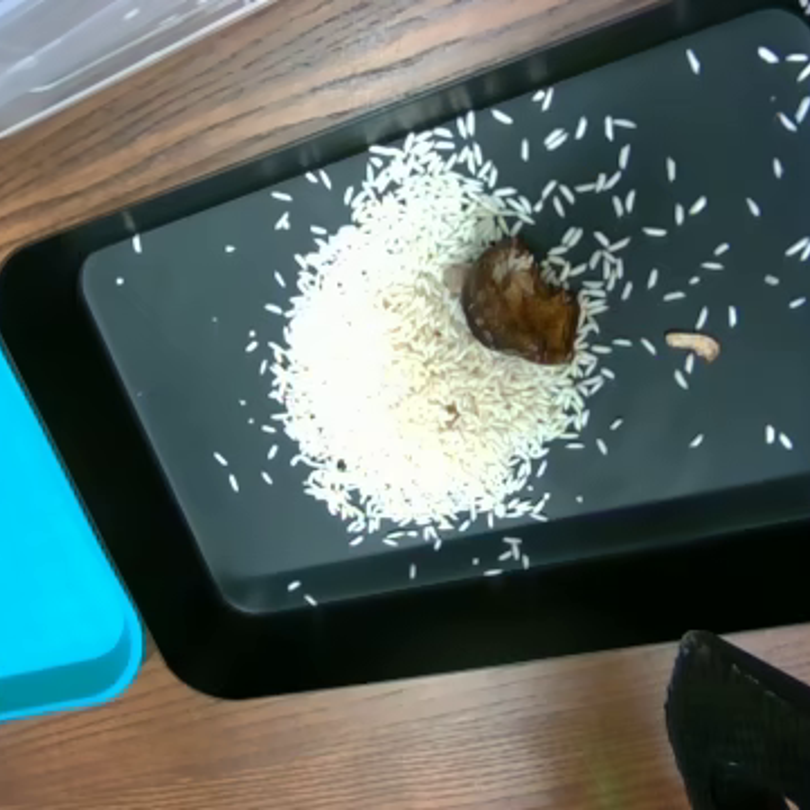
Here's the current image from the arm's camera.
<question>Is a left pan the correct fix for the black tray seen at (763, 541) being off-centre?</question>
<answer>No</answer>
<question>Where would you grab the black tray seen at (763, 541), its right or left side, to pull it out toward the nearest side edge of the image?</question>
<answer>Right</answer>
